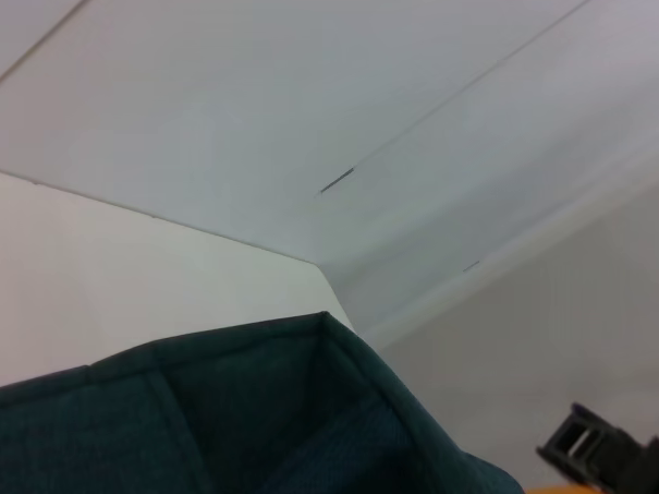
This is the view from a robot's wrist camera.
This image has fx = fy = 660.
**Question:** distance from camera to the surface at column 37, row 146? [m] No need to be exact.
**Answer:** about 0.43 metres

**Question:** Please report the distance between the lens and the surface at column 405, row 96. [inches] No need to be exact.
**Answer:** about 24 inches

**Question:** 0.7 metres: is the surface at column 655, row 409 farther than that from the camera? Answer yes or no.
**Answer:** yes

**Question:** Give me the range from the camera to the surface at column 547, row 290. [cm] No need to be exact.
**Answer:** about 156 centimetres

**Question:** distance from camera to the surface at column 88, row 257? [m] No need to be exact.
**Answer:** about 0.47 metres

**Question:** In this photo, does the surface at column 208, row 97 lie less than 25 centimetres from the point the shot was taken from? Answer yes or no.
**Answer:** no

